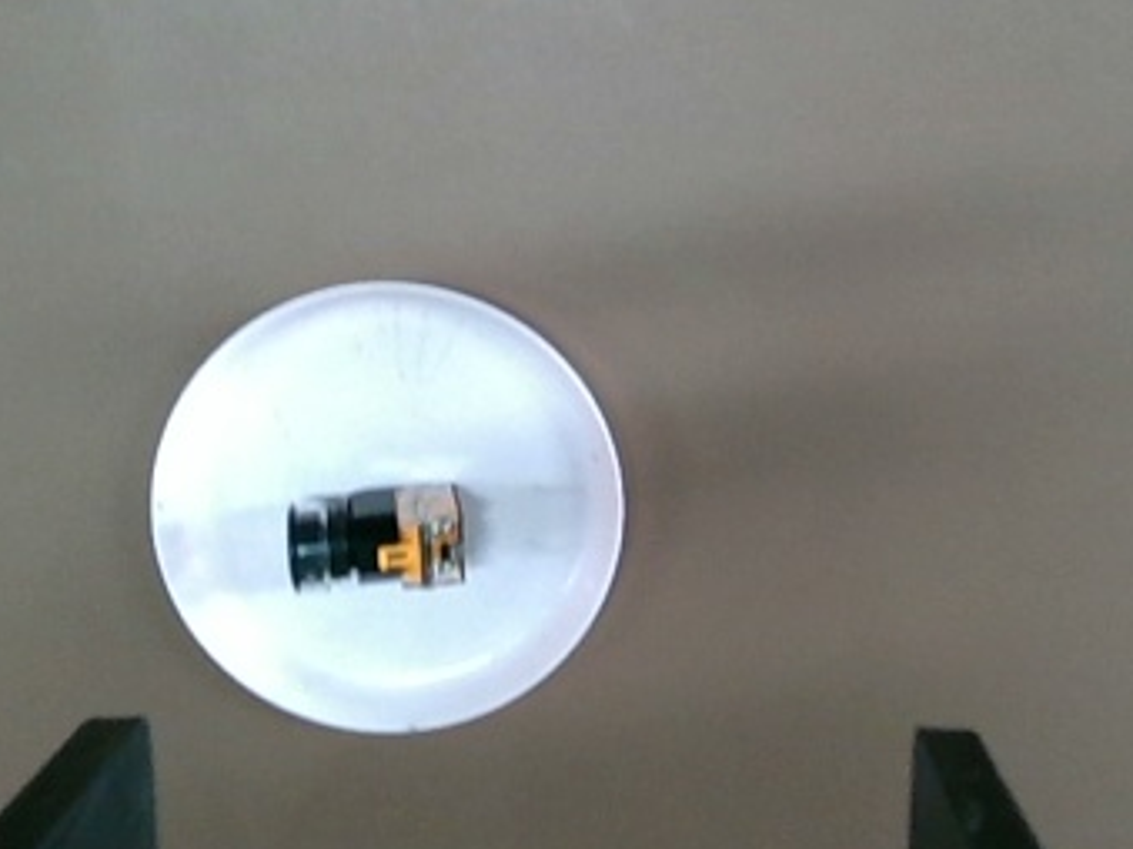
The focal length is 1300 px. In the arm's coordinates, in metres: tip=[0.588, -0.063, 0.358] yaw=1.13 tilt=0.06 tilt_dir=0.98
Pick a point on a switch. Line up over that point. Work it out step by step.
Switch: at (386, 543)
Where the gripper would land: (539, 333)
Gap right in the image ~ -0.060 m
Gap up in the image ~ -0.076 m
Image right, in the arm's axes = (cos(yaw), sin(yaw)) = (cos(1.13), sin(1.13)) = (0.427, 0.904)
Image up, in the arm's axes = (-sin(yaw), cos(yaw)) = (-0.904, 0.427)
Move = gap right * image right + gap up * image up = -0.060 * (0.427, 0.904) + (-0.076) * (-0.904, 0.427) = (0.043, -0.087) m
Target = tip + move = (0.588, -0.063) + (0.043, -0.087) = (0.631, -0.150) m
Length of the move = sqrt(0.043**2 + (-0.087)**2) = 0.097 m
Lined up before moving (within 0.02 m)? 0.097 >= 0.02, so no
